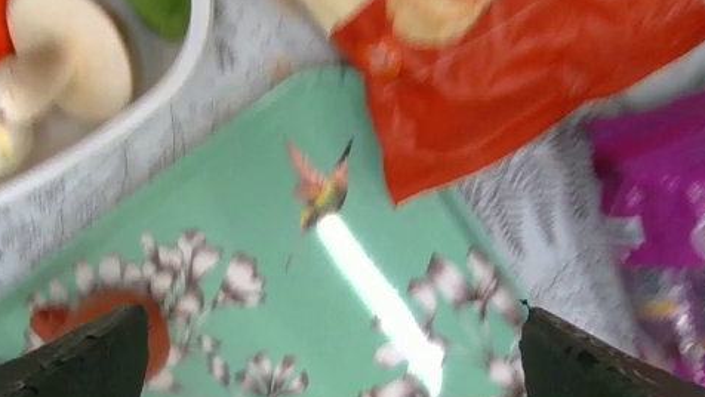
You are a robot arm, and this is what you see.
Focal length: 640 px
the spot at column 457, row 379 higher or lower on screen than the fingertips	Lower.
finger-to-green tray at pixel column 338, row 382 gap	0.251 m.
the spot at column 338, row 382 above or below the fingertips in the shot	Below.
